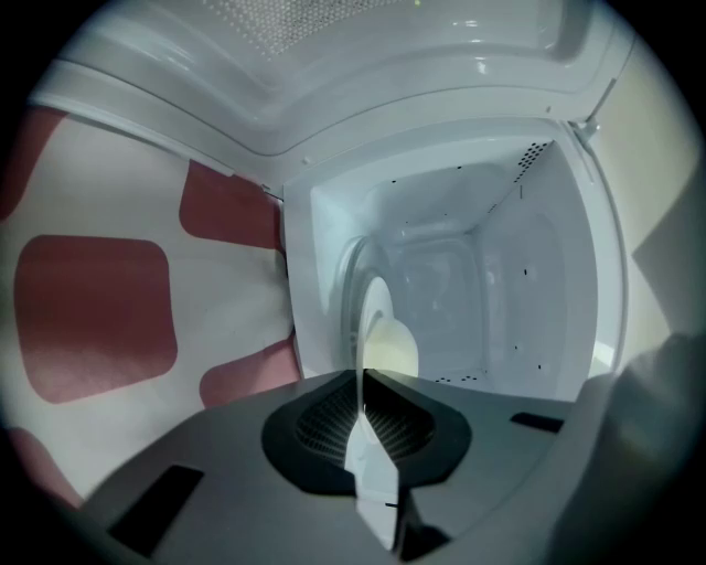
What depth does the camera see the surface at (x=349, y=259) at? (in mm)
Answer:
147 mm.
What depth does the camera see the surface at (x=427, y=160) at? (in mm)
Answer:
89 mm.
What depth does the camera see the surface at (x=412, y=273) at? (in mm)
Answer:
329 mm.
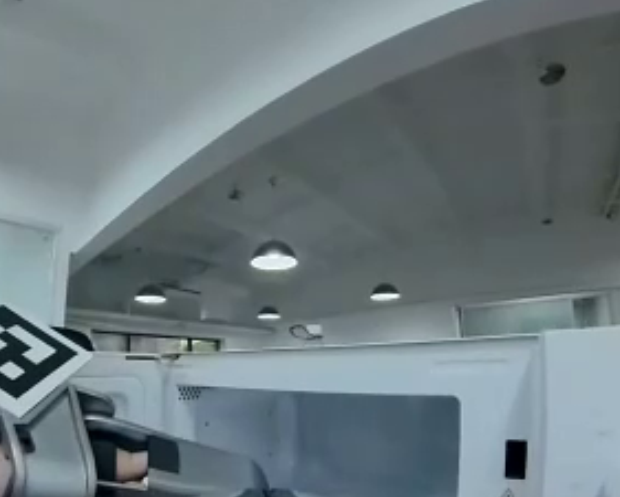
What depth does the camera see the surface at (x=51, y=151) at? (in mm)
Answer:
2824 mm.
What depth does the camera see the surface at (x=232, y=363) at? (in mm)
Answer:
279 mm.
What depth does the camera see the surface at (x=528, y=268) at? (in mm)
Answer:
4453 mm.
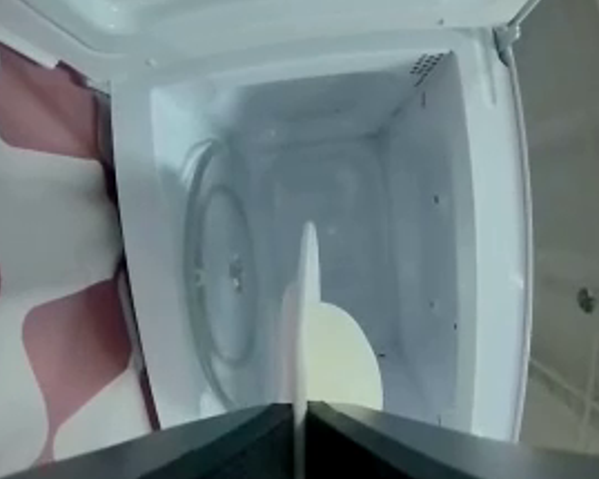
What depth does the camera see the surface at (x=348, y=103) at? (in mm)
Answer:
324 mm.
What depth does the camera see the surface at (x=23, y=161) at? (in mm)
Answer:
132 mm.
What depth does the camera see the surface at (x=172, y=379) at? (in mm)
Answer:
196 mm.
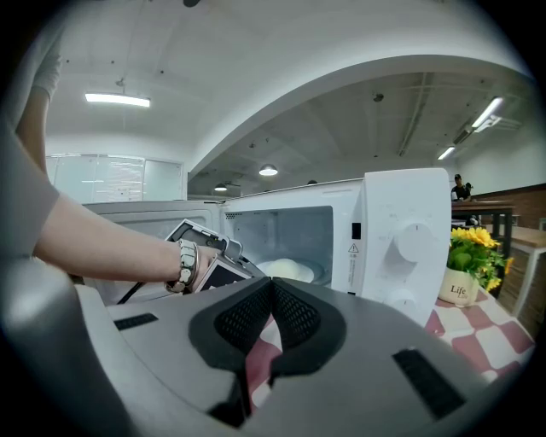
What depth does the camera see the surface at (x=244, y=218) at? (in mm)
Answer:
408 mm.
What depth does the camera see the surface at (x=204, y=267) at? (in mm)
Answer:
137 mm.
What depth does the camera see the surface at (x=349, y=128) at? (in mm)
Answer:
2608 mm.
